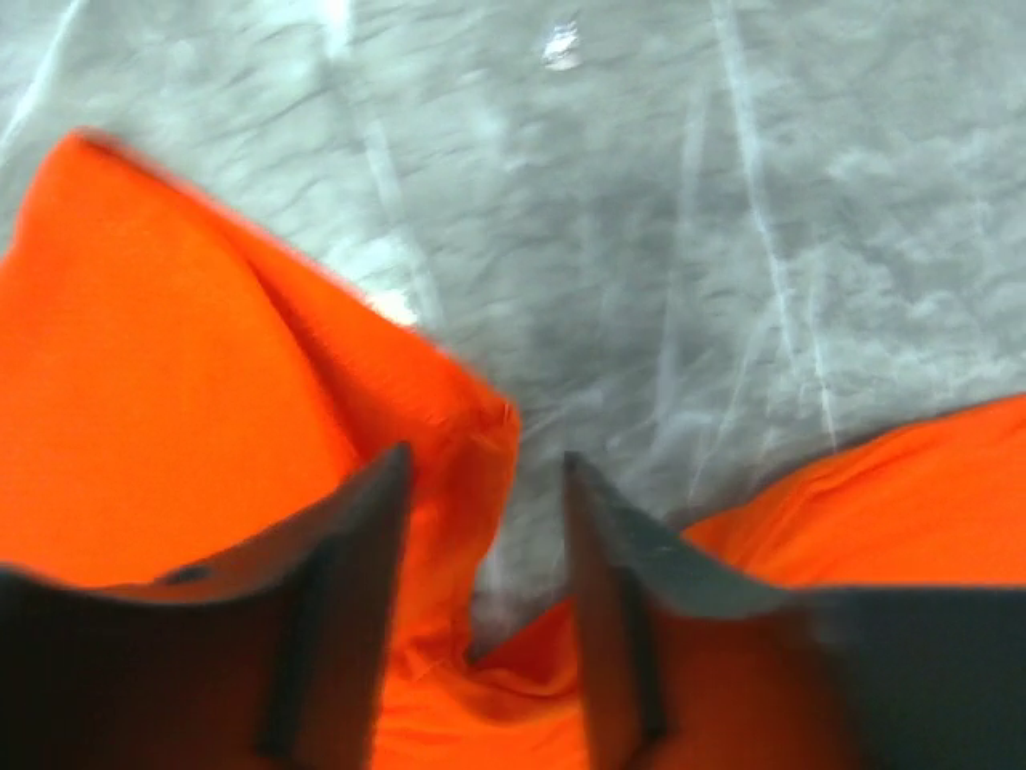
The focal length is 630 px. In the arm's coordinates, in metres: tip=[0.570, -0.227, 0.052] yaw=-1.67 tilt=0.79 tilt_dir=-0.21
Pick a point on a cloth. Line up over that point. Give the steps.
Cloth: at (197, 384)
Where the gripper would land: (480, 445)
Gap right in the image ≈ -0.075 m
Gap up in the image ≈ 0.017 m
Image right, in the arm's axes = (cos(yaw), sin(yaw)) = (cos(-1.67), sin(-1.67)) = (-0.099, -0.995)
Image up, in the arm's axes = (-sin(yaw), cos(yaw)) = (0.995, -0.099)
Move = gap right · image right + gap up · image up = -0.075 · (-0.099, -0.995) + 0.017 · (0.995, -0.099) = (0.024, 0.073) m
Goal = tip + move = (0.570, -0.227) + (0.024, 0.073) = (0.594, -0.154) m
Length of the move = √(0.024² + 0.073²) = 0.077 m
Already lined up (within 0.02 m)? 0.077 ≥ 0.02, so no
